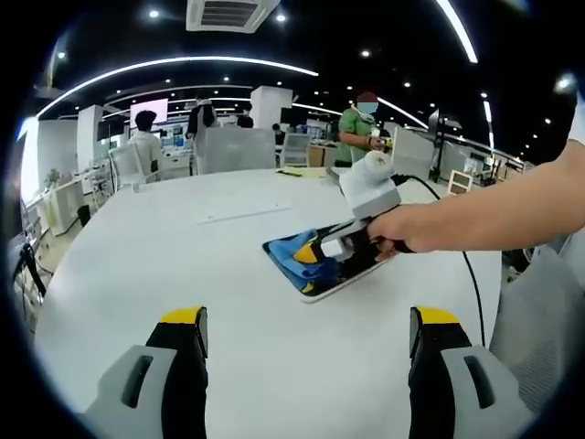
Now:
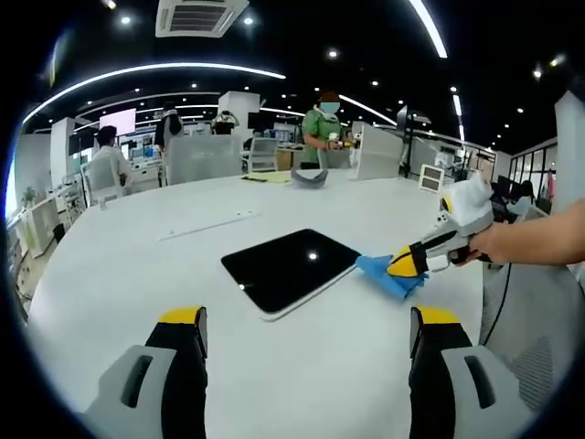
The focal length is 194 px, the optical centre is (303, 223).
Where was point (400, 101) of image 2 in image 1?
[432, 105]
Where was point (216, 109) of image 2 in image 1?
[248, 102]
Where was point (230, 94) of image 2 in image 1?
[263, 89]
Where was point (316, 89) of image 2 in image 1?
[349, 87]
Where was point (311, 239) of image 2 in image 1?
hidden
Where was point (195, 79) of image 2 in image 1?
[227, 72]
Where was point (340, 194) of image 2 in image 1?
hidden
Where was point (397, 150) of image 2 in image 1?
[428, 154]
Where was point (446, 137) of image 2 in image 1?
[476, 144]
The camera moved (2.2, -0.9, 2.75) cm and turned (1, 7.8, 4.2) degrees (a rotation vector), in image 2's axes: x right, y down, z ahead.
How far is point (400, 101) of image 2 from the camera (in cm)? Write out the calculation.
Match in image 1: (432, 105)
Lens distortion: too large to triangulate
Depth ~ 430.7 cm
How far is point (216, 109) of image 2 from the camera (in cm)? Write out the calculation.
Match in image 1: (248, 102)
Lens distortion: too large to triangulate
Depth ~ 522.4 cm
